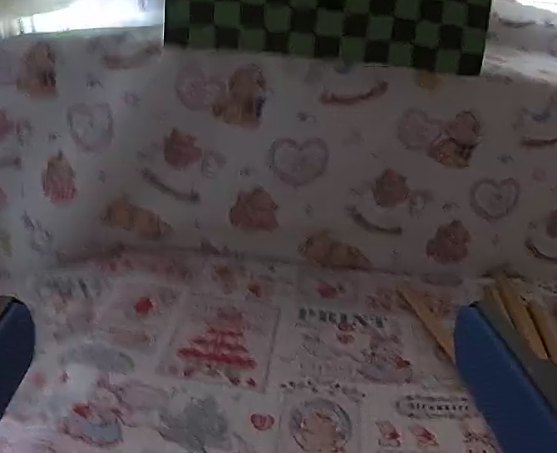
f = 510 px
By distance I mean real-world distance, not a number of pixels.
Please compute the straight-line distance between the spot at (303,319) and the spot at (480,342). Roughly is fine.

20 cm

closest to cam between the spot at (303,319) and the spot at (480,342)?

The spot at (480,342)

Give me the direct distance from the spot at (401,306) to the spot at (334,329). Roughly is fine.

5 cm

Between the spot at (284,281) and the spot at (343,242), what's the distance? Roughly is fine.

5 cm

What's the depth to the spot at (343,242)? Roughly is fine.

33 cm

